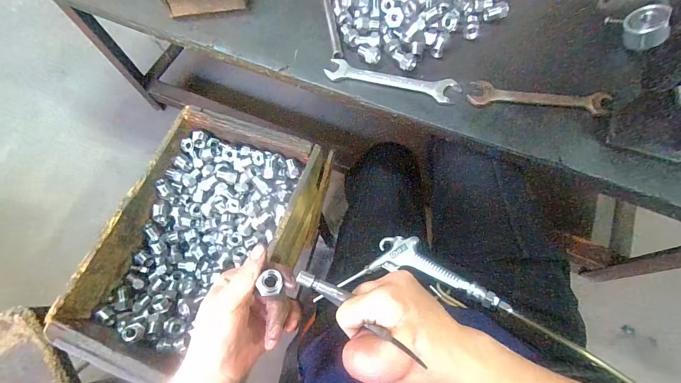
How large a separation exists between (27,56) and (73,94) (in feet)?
0.54

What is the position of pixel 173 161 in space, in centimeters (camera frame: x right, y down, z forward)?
(-26.1, -4.7, 49.7)

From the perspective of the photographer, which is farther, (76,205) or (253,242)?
(76,205)

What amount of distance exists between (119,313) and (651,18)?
0.81 metres

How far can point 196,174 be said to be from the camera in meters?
0.51

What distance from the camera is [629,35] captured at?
422 millimetres

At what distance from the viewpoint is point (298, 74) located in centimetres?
45.1

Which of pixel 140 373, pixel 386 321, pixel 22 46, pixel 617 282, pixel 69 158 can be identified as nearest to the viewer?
pixel 386 321

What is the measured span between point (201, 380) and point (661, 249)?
90.1 cm

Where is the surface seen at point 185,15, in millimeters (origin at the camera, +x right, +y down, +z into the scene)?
(-236, -268, 484)

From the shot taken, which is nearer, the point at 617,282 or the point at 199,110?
the point at 199,110

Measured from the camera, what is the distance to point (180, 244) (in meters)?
0.51

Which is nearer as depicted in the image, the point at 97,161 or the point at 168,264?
the point at 168,264

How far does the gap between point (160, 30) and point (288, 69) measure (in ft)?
0.76

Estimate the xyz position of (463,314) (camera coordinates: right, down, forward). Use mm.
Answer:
(155, 155, 401)

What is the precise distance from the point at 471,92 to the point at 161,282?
1.681ft

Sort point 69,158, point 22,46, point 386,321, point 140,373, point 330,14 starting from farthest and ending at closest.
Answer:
point 69,158, point 22,46, point 330,14, point 140,373, point 386,321

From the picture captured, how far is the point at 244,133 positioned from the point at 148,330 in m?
0.30

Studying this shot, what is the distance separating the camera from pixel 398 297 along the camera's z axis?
230 mm

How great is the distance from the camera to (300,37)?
0.47 m

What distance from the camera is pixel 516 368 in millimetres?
228

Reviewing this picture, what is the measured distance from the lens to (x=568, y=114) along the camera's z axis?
398 millimetres

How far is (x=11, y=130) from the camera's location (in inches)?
45.72
